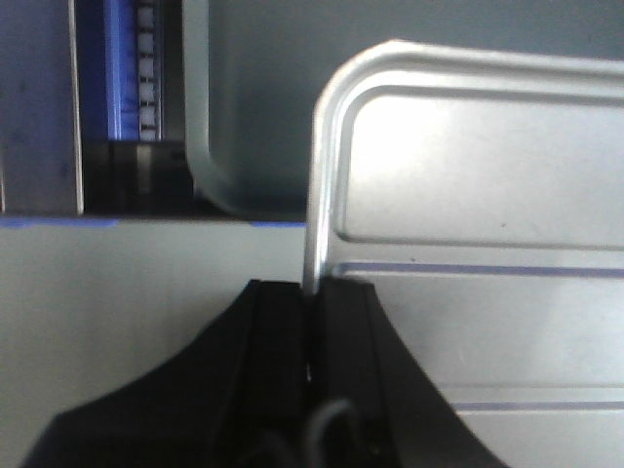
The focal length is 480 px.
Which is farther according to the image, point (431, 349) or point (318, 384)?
point (431, 349)

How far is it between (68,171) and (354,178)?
153 mm

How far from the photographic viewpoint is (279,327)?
0.09 m

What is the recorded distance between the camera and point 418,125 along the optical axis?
0.12 metres

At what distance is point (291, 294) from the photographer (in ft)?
0.35

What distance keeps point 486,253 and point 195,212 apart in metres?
0.17

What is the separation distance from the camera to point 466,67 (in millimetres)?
117

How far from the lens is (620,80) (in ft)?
0.40

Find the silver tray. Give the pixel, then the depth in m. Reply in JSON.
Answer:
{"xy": [468, 196], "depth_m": 0.127}

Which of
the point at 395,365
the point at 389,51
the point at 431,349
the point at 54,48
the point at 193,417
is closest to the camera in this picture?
the point at 193,417

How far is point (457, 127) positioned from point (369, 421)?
81mm

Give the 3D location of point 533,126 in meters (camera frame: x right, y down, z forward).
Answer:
(0.060, -0.022, 0.125)

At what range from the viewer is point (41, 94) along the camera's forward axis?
21.7 cm

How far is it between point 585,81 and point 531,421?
0.10 metres

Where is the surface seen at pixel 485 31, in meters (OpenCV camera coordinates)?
(0.094, -0.092, 0.246)

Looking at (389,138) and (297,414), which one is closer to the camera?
(297,414)

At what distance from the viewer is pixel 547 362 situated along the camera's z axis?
0.473ft

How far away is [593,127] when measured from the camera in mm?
127
